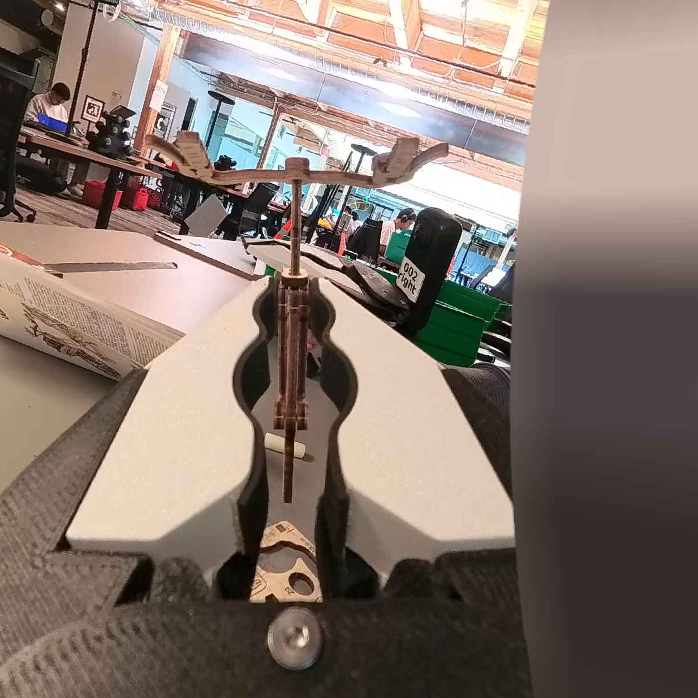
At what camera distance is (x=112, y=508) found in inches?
2.57

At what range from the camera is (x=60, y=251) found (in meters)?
0.513

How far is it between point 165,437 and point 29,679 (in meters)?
0.037

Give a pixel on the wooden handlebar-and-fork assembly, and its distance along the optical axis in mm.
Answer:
(291, 349), 135 mm

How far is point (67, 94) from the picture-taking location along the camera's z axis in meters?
4.171

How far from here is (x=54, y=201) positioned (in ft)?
14.559

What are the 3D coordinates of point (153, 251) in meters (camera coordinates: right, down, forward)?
(-0.328, -0.162, 0.716)

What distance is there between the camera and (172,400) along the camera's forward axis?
8.5 centimetres

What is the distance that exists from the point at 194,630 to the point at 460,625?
0.030m

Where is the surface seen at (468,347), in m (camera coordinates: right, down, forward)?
(0.143, -0.005, 0.589)

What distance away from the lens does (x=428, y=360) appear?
0.101m

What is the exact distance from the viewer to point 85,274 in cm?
47.2

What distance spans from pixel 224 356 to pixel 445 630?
6.4 centimetres

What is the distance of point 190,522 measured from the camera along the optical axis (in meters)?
0.065
